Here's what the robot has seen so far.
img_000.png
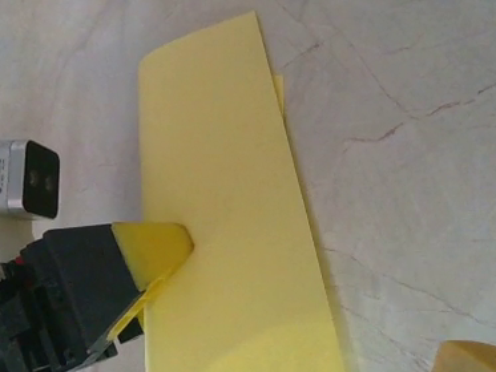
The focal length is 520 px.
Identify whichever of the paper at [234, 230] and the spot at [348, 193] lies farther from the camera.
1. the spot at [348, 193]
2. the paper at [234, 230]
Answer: 2.
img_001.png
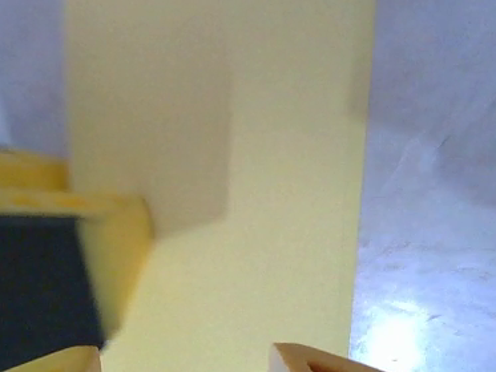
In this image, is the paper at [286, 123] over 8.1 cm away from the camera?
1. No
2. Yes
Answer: 2.
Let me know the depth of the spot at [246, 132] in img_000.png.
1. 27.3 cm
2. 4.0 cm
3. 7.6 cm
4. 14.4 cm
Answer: 1.
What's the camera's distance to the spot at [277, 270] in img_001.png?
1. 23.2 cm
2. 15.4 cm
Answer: 2.
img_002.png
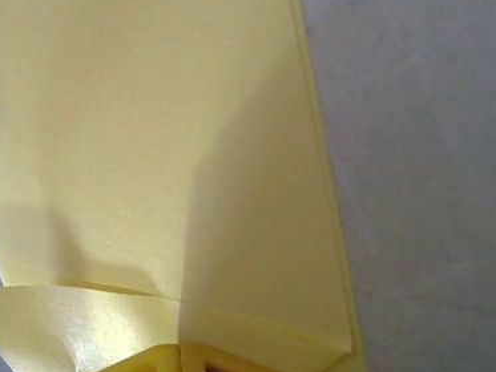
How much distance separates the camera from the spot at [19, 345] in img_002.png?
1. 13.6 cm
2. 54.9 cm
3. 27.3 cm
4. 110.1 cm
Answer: 1.
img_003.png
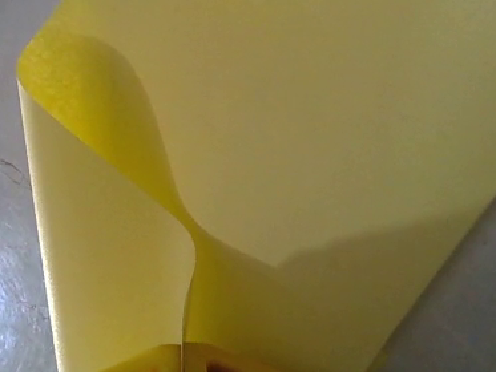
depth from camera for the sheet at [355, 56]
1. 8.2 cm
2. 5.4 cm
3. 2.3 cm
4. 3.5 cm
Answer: 1.
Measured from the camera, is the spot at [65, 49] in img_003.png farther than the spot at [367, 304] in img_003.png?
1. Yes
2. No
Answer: 1.
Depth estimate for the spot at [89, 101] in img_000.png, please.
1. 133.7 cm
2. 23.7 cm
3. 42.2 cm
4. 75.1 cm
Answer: 3.
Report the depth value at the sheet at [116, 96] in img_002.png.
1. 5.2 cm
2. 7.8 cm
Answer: 2.
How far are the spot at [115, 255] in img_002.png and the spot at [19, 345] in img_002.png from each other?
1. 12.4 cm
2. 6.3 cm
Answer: 2.
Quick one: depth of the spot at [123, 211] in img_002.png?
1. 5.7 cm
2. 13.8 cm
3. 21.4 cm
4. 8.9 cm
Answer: 4.
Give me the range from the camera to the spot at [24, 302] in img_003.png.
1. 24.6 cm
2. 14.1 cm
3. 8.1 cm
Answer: 2.
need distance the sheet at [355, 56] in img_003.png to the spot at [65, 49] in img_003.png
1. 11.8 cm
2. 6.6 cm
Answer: 2.
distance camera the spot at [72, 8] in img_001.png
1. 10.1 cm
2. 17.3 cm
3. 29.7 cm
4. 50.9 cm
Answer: 2.
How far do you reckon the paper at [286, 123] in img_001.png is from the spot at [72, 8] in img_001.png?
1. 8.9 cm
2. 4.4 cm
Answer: 1.
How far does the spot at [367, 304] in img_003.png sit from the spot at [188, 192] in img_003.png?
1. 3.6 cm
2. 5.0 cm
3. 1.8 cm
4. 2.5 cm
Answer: 1.
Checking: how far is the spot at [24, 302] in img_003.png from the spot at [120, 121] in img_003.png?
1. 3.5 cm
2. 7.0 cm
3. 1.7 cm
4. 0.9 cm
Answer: 2.
